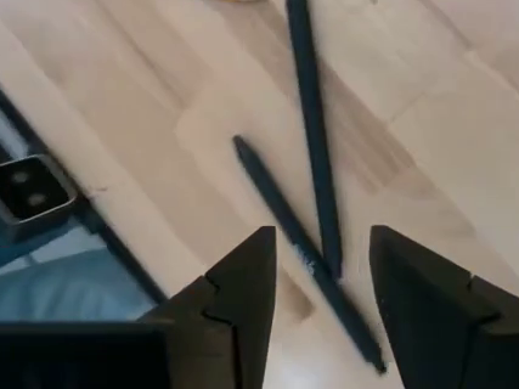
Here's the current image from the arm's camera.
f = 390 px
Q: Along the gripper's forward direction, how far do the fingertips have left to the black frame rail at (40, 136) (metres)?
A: 0.173
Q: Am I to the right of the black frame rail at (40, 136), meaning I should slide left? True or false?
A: true
